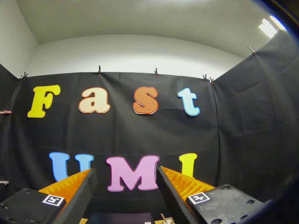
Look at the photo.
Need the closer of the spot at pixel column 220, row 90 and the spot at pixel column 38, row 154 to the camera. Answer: The spot at pixel column 38, row 154.
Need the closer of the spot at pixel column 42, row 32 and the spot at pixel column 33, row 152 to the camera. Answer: The spot at pixel column 33, row 152.
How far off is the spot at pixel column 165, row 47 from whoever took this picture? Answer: Around 154.0 cm.
